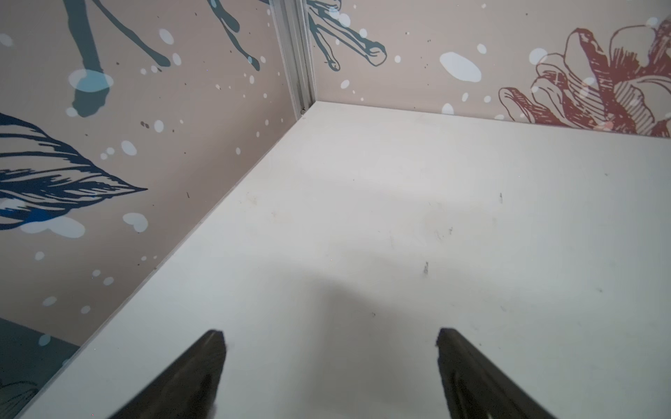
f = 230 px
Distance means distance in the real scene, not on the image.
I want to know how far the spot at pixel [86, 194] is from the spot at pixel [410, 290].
306 mm
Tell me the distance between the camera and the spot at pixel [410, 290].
190 mm
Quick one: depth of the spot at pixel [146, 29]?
235 mm
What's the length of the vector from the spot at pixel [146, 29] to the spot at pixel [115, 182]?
147 mm
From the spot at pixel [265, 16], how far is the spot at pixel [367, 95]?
199 mm
